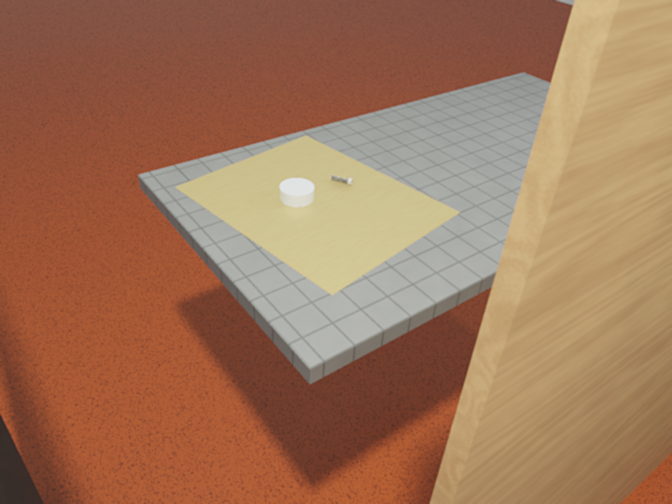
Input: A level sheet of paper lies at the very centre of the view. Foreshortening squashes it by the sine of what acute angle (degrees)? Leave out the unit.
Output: 37
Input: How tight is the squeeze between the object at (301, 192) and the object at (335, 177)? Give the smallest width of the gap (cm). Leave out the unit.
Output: 5.2
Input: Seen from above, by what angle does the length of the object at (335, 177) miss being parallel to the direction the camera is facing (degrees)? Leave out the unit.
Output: 71
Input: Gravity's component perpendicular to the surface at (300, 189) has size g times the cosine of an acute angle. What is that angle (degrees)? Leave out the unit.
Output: 0
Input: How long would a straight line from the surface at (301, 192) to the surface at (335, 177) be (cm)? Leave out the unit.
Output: 9.3
